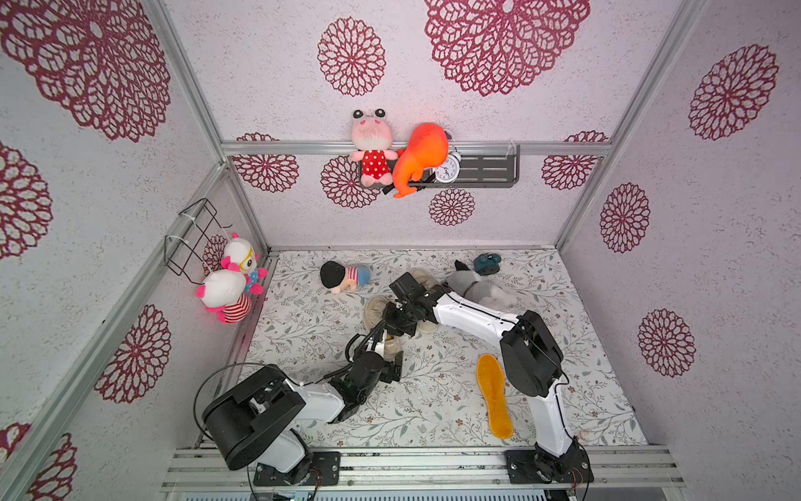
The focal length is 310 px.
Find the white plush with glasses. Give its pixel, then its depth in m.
(238, 254), 0.954 m
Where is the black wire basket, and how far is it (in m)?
(185, 250), 0.771 m
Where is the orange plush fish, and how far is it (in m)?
(427, 146), 0.844 m
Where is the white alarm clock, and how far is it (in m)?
(446, 173), 0.919 m
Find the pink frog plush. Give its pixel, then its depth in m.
(372, 135), 0.838 m
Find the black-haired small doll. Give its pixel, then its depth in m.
(337, 277), 1.055 m
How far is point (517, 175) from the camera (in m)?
0.931
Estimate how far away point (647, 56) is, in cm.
78.4
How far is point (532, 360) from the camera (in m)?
0.530
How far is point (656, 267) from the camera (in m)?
0.824
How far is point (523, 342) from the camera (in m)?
0.526
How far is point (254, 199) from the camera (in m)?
1.103
